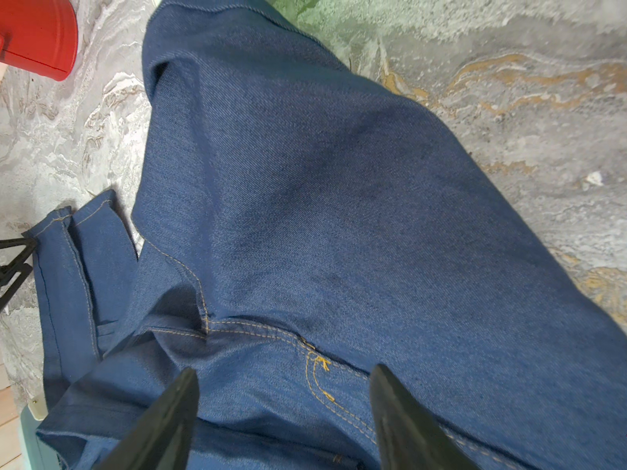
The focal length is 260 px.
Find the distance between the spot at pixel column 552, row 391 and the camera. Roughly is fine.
about 143 mm

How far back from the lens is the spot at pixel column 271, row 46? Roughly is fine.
about 150 mm

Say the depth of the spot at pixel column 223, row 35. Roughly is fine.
about 143 mm

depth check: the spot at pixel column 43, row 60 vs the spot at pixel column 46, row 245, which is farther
the spot at pixel column 46, row 245

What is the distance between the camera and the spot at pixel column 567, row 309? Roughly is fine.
about 139 mm

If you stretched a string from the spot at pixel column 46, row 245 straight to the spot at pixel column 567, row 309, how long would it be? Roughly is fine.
about 554 mm

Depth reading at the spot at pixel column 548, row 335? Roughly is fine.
about 140 mm

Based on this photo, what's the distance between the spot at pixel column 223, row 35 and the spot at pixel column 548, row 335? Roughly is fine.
about 222 mm

